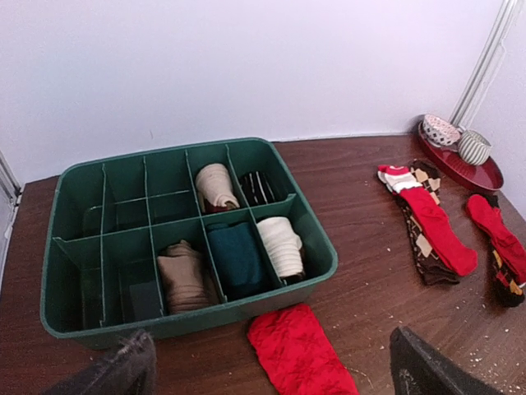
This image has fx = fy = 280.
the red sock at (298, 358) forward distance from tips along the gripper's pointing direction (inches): 4.5
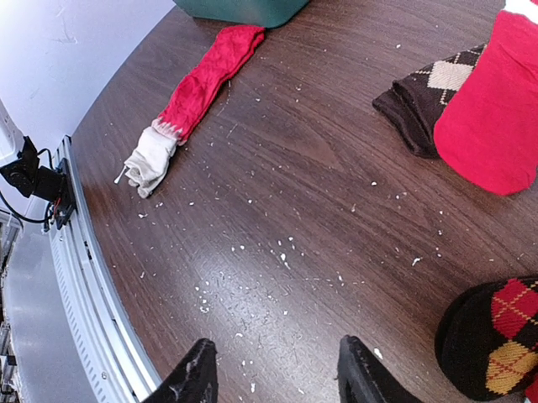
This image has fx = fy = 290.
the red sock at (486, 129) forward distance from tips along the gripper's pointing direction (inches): 4.1
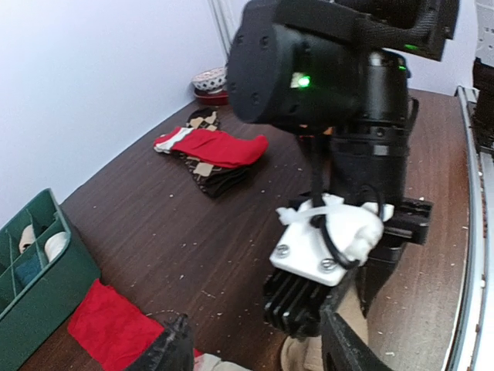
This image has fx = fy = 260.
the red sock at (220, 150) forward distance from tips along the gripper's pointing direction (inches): 14.6
